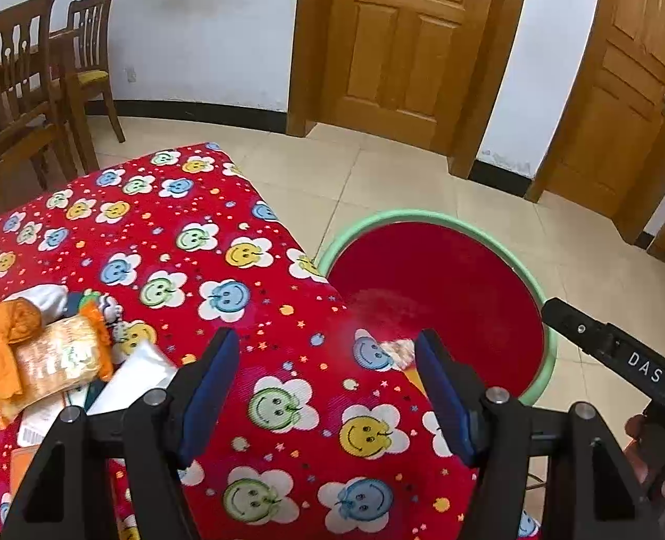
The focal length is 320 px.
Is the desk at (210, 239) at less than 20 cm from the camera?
No

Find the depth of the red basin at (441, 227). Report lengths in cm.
35.2

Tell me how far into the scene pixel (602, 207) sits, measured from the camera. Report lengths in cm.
151.4

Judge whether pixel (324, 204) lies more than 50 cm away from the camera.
Yes

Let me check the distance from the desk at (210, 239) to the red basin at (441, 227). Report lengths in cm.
24.8

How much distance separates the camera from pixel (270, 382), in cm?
18.0

